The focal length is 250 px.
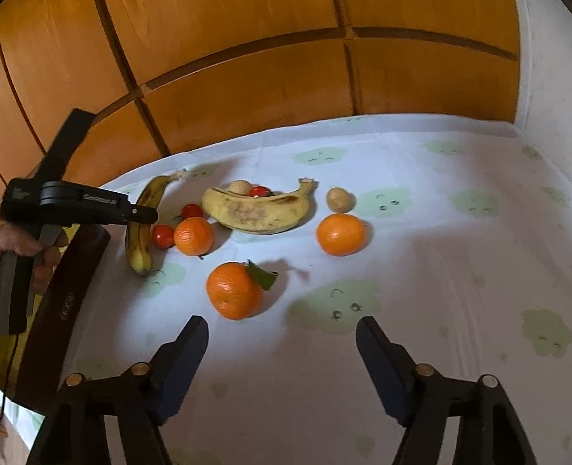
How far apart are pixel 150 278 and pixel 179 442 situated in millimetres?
165

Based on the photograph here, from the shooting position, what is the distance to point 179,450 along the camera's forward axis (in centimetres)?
10.6

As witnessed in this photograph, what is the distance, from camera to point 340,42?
30.6 centimetres

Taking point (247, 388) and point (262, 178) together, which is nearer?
point (247, 388)

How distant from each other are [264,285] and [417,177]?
0.211 m

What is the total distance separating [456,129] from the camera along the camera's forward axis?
1.048 feet

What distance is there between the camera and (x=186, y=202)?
0.313m

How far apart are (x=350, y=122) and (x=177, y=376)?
1.343 feet

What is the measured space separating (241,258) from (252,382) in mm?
112

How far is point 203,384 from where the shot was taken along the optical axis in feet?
0.470

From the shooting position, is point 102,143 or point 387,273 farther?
point 102,143

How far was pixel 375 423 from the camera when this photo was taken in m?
0.106

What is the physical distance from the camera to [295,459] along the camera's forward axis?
0.324ft

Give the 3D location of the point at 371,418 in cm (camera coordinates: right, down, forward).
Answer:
(5.1, 10.7, 11.0)

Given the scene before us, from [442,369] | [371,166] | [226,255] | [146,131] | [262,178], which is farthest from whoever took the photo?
[146,131]

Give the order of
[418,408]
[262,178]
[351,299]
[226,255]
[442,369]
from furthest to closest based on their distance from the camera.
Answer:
[262,178] → [226,255] → [351,299] → [442,369] → [418,408]

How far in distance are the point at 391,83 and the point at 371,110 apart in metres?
0.065

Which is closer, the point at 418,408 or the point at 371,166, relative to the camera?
the point at 418,408

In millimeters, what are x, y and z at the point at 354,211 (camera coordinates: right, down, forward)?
(66, -20, 234)

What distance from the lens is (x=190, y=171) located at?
372 millimetres

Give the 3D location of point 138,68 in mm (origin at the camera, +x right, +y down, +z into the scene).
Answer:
(-266, -310, 323)

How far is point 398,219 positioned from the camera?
8.49 inches

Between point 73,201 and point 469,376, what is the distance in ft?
1.032
